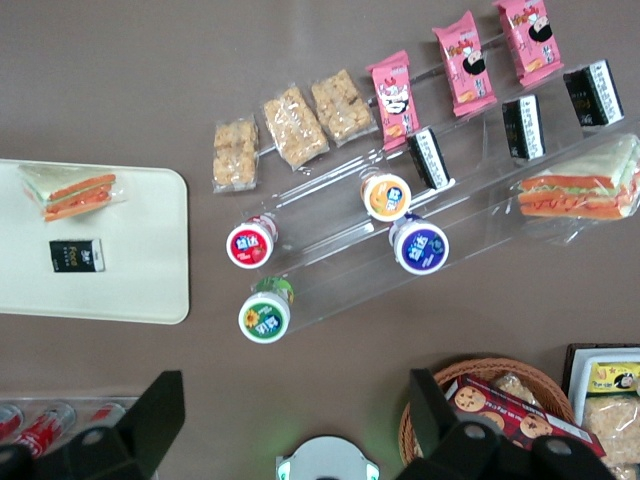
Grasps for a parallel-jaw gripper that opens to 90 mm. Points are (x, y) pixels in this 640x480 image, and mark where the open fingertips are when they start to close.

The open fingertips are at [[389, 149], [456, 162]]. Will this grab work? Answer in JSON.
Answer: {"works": true}

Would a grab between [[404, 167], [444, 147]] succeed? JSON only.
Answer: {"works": true}

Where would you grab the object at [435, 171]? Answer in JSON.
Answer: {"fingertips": [[406, 167], [444, 152]]}

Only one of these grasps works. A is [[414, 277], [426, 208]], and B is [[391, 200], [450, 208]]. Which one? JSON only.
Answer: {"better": "A", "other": "slips"}

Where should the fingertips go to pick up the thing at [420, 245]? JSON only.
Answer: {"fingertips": [[391, 266], [441, 219]]}

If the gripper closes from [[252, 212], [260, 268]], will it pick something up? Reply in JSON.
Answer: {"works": true}

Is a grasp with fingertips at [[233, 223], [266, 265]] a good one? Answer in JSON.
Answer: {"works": true}

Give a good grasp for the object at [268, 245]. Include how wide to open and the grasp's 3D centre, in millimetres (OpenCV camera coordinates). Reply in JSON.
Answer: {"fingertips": [[232, 221], [276, 261]], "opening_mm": 76, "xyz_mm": [-90, 1, 495]}

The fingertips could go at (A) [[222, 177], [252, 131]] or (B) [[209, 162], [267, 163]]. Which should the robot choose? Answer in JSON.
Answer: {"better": "B", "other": "too_narrow"}

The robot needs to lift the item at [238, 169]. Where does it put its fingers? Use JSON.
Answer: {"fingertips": [[210, 155], [264, 153]]}

